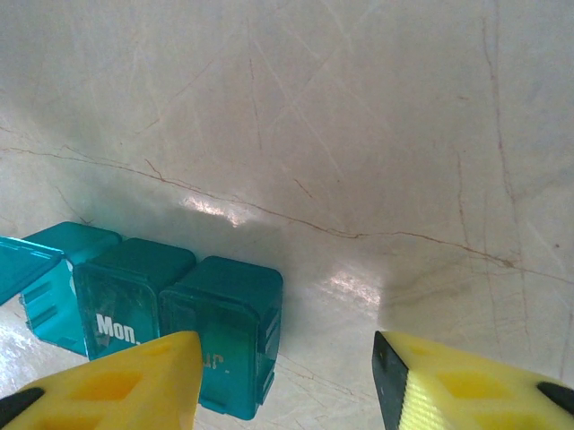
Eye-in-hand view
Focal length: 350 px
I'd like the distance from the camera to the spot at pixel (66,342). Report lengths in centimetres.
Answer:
11.8 cm or so.
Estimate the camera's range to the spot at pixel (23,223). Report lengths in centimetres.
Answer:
Estimated at 13.5 cm.
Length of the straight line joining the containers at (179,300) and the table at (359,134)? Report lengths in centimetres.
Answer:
That's roughly 6.1 cm.
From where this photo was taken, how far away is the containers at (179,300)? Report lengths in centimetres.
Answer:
Roughly 9.1 cm.
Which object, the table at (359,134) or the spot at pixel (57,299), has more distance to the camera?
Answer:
The spot at pixel (57,299) is more distant.
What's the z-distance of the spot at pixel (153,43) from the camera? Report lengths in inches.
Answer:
About 3.6 in from the camera.
